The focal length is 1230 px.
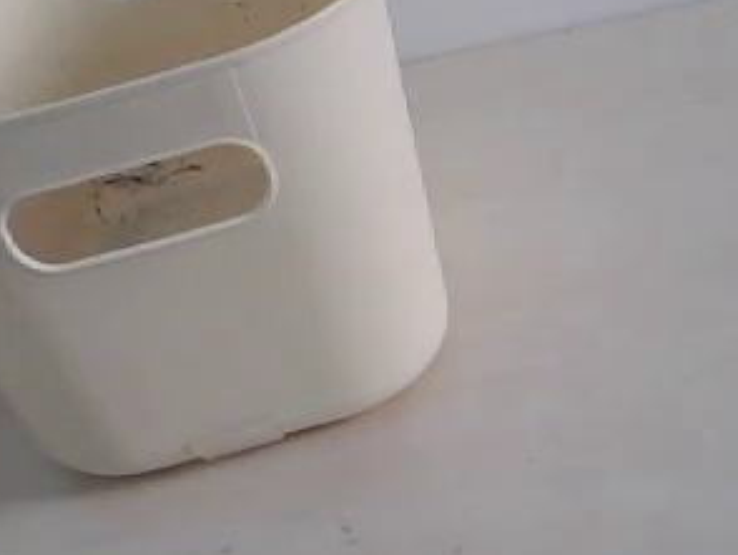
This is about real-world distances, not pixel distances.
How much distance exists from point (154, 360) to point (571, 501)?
13.7 cm

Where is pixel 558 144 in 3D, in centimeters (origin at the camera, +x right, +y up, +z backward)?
(8.4, 5.9, -55.0)

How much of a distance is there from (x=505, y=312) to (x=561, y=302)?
0.021 m

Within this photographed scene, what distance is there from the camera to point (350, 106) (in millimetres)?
360

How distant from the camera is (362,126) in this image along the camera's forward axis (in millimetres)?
367

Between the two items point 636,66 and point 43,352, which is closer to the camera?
point 43,352

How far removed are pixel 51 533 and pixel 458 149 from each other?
0.258 metres

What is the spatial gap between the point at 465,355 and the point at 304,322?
0.238ft

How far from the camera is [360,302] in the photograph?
395 mm

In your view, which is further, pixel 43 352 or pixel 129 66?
pixel 129 66

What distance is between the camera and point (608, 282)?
0.450 m

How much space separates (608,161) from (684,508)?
212 mm

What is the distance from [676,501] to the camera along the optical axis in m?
0.351

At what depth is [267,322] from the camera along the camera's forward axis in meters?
0.389

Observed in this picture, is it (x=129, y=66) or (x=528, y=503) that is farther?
(x=129, y=66)

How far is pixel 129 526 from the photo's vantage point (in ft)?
1.342

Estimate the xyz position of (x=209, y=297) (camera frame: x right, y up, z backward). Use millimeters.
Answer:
(-48, -6, -381)

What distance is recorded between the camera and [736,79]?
557 millimetres

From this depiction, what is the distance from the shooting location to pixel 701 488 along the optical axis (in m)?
0.352

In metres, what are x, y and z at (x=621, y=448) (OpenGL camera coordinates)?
(0.078, -0.053, -0.375)

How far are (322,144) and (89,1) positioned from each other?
24.9 cm
